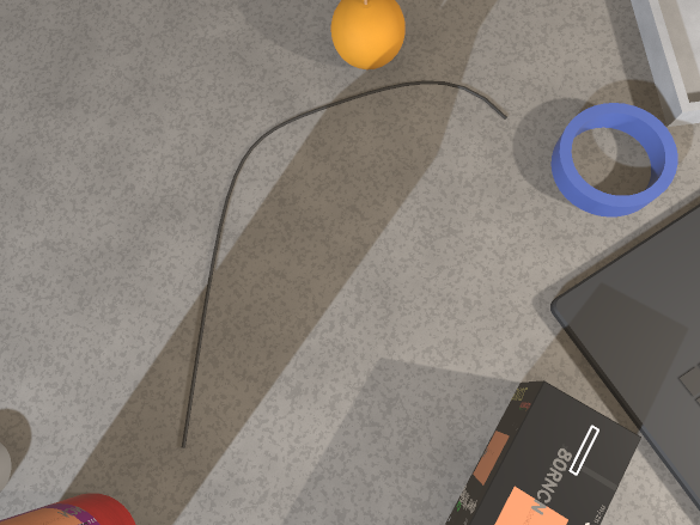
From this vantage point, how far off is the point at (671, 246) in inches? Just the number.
15.7
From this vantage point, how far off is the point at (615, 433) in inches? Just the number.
12.5
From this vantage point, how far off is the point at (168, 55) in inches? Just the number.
20.0
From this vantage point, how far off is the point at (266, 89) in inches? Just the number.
19.2
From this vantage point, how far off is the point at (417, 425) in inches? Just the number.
15.5
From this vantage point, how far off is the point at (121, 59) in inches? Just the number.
20.2
